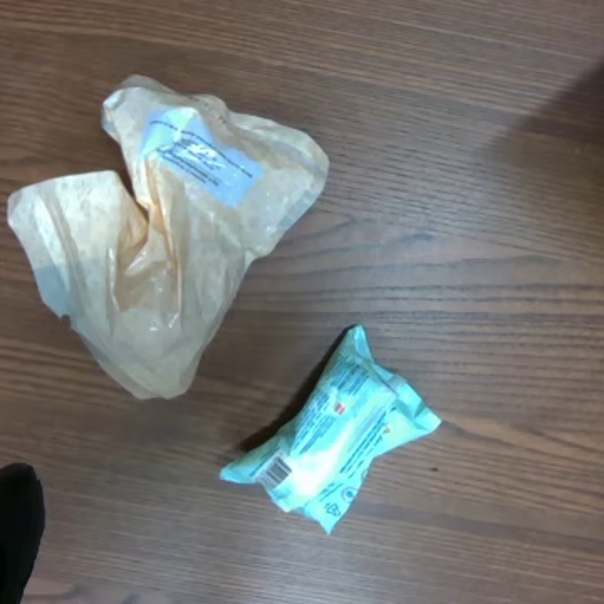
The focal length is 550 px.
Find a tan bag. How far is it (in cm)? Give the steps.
Location: (140, 260)
Opposite edges: (74, 329), (226, 106)
Size in the image = √((226 − 74)² + (329 − 106)²) = 270 px
Physical size ≈ 16.1 cm
Distance = focal length × physical size / size in the image = 550 × 16.1 / 270 = 32.8 cm
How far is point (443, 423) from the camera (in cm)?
38.4
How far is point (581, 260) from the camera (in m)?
0.38
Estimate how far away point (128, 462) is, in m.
0.37
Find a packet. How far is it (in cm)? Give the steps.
Location: (363, 416)
Opposite edges: (277, 506), (395, 375)
Size in the image = √((395 − 277)² + (506 − 375)²) = 176 px
Physical size ≈ 11.3 cm
Distance = focal length × physical size / size in the image = 550 × 11.3 / 176 = 35.3 cm
